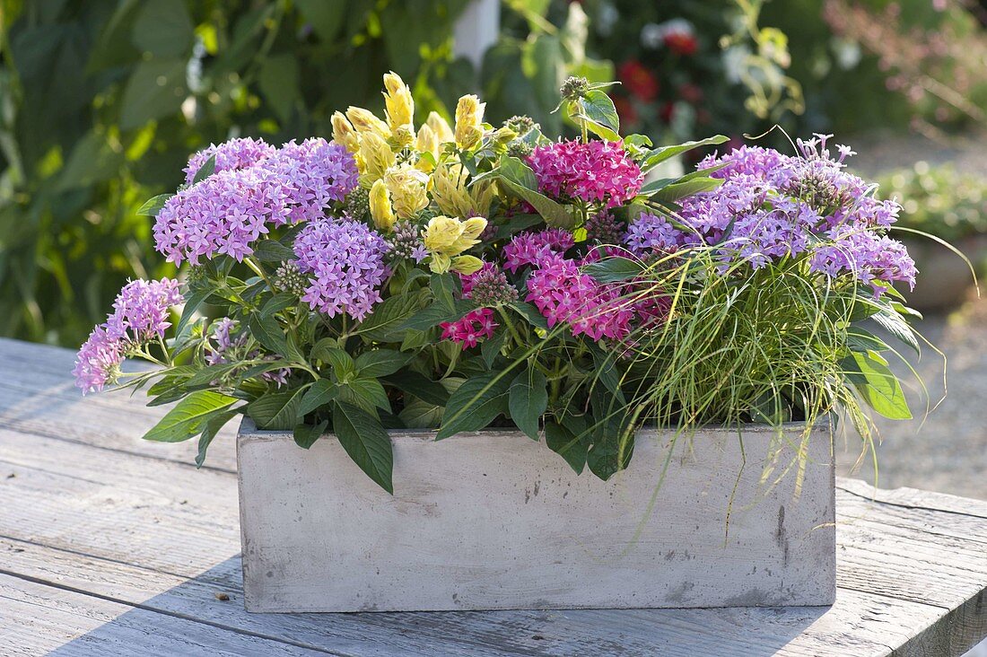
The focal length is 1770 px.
Check whether the yellow flower spike at pixel <397, 103> measures more than 3.3 centimetres from side to side. (Y/N)
N
Ignoring perspective, which is bigger, the white wooden planter box at pixel <533, 523> or the pink pentas flower at pixel <586, 172>?
white wooden planter box
